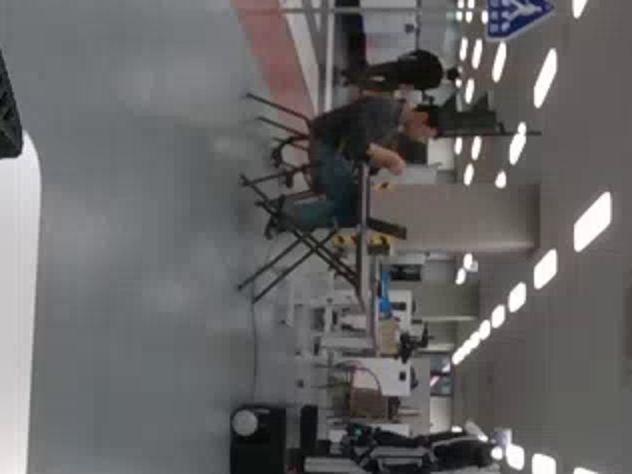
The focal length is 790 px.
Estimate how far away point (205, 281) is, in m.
3.912
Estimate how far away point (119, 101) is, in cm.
278.2
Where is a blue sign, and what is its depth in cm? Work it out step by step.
Pixel: (515, 11)
Edge pixels: (487, 10), (553, 10)
Span in pixels = 553 - 487 = 66 px
Real span ≈ 45.9 cm
Distance = focal length · real span / span in pixels = 790 · 45.9 / 66 = 549.4 cm
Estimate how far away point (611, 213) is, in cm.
627.4
